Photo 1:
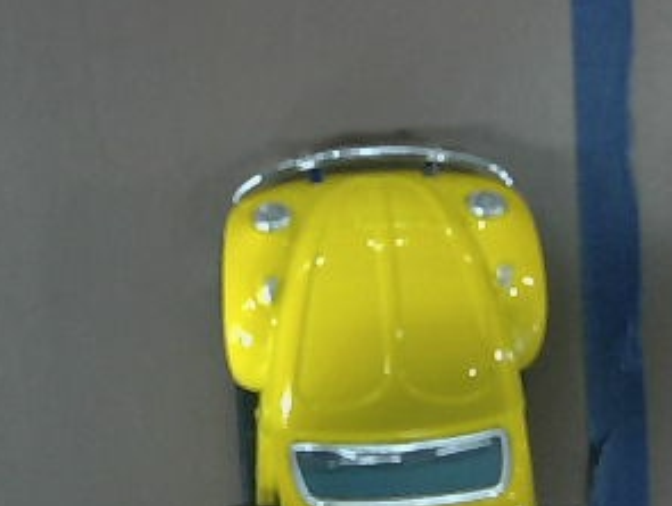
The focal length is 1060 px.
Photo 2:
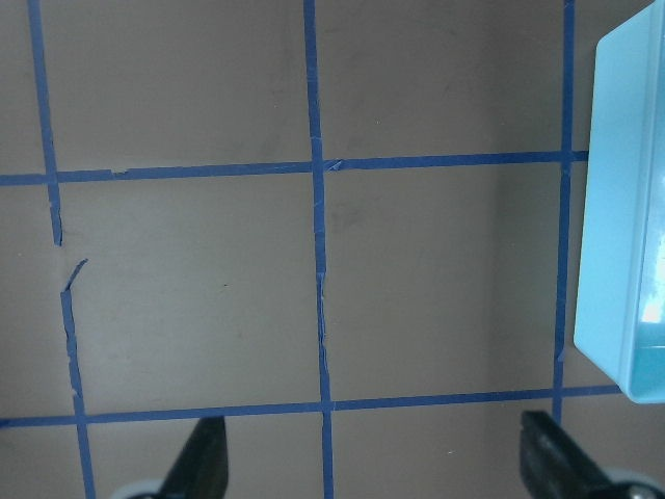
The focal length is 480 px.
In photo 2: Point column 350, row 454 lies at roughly 500 millimeters from the camera.
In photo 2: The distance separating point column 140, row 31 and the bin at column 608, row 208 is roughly 441 millimeters.
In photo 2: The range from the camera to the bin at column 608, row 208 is 422 millimeters.
